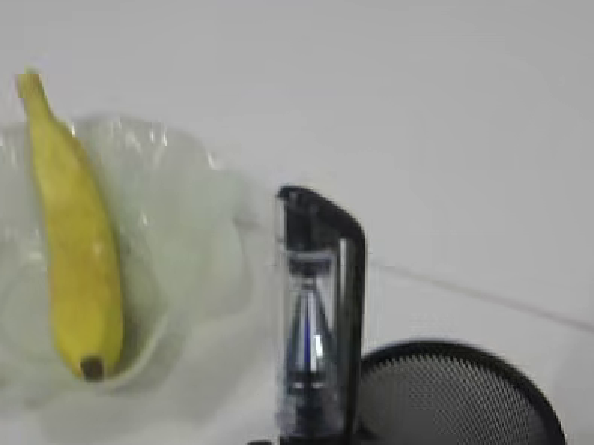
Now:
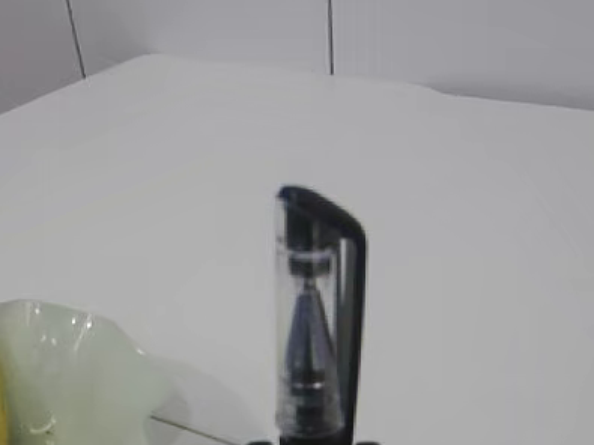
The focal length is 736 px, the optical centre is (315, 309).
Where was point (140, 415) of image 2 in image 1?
[219, 213]
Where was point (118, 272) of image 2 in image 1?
[171, 89]
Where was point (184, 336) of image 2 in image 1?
[240, 147]
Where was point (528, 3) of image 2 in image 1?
out of view
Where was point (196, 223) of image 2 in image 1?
[236, 38]
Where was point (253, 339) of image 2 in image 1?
[302, 149]
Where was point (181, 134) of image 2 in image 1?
out of view
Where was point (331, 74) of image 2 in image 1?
out of view
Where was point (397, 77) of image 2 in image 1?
out of view
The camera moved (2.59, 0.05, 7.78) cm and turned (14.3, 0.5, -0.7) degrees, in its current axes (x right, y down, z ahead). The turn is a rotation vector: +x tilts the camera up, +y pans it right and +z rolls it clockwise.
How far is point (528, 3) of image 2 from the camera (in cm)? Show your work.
Match in image 1: out of view, so can't triangulate
Depth ≈ 77.1 cm
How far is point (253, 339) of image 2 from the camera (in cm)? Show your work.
Match in image 1: (302, 149)
Lens distortion: small
Corrected for the turn = (302, 149) rotated by (-14.3, -0.5, 0.7) degrees = (297, 335)
Shift in x = 297 - 253 = 44 px
Pixels from centre = 297 - 315 = -18 px
Depth = (focal length * move right - pixels from centre * move ahead) / shift = (736 * 2.59 - (-18) * 7.78) / 44 = (1906.24 - (-140.04)) / 44 = 2046.28 / 44 = 46.5 cm
